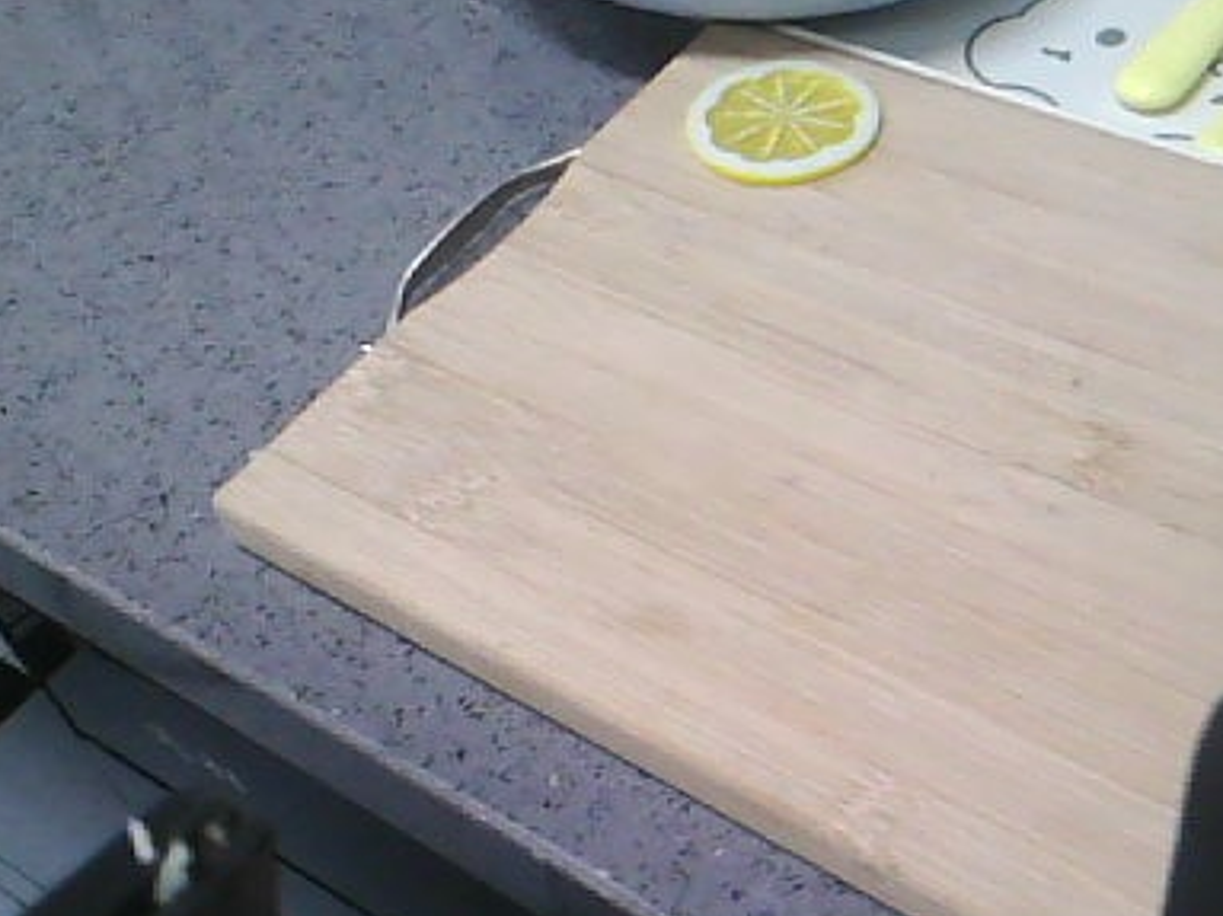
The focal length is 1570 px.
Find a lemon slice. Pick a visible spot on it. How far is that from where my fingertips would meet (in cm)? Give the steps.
Where the fingertips would meet: pixel (720, 892), depth ≈ 11.7 cm
Lemon slice: pixel (777, 122), depth ≈ 47.4 cm
Ahead = object depth - fingertip depth = 47.4 - 11.7 = 35.7 cm
Right of the fingertips ≈ 2.6 cm
Down from the fingertips ≈ -13.4 cm
Total distance = √(ahead² + right² + down²) = √(35.7² + 2.6² + (-13.4)²) = 38.2 cm
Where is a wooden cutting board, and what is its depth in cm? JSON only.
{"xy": [886, 496], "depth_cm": 38.1}
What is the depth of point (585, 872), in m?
0.341
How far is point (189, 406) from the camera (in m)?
0.442
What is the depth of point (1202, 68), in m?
0.491
